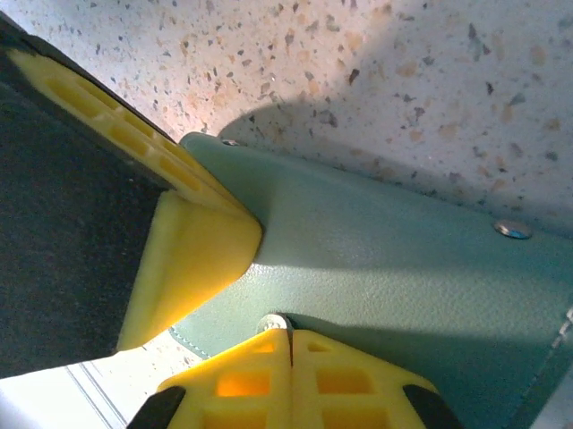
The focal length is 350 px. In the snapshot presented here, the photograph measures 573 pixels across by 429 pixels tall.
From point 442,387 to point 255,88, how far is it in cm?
8.7

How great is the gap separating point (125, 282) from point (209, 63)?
7.2 centimetres

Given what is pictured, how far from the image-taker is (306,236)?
86 millimetres

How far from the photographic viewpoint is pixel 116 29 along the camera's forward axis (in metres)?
0.12

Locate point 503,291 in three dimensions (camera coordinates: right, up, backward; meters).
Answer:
(0.040, -0.014, -0.064)

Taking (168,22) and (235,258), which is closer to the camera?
(235,258)

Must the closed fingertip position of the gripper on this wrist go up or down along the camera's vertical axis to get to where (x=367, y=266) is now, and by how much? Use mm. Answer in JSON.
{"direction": "up", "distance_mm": 24}

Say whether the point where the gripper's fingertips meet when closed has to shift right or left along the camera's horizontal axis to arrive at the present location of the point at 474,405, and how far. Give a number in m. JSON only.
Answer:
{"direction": "right", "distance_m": 0.036}

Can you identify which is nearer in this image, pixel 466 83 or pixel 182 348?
pixel 466 83

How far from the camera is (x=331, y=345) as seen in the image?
3.12 inches

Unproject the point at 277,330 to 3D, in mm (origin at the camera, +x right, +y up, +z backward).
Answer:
(-2, -28, -88)

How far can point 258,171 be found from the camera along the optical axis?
0.09 meters

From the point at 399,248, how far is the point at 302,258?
0.080 feet

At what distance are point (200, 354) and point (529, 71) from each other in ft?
0.38

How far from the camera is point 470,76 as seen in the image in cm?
7.0

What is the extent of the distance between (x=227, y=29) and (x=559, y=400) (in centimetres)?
12.5

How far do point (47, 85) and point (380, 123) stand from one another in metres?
0.07

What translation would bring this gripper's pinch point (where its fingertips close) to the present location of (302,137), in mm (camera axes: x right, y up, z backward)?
(3, 57, -3)

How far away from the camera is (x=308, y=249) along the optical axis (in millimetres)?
86

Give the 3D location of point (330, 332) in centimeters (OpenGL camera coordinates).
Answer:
(1.0, -2.8, -8.5)

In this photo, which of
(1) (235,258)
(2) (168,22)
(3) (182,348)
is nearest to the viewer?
(1) (235,258)

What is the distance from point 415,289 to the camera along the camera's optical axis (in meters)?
0.07

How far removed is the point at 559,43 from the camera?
2.44 inches

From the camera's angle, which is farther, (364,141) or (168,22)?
(168,22)

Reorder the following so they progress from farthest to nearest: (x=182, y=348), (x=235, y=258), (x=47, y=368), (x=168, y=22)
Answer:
(x=182, y=348) → (x=168, y=22) → (x=235, y=258) → (x=47, y=368)

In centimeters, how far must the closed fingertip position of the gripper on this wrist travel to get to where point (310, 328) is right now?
0.9

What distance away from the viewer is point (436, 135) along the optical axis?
0.08 meters
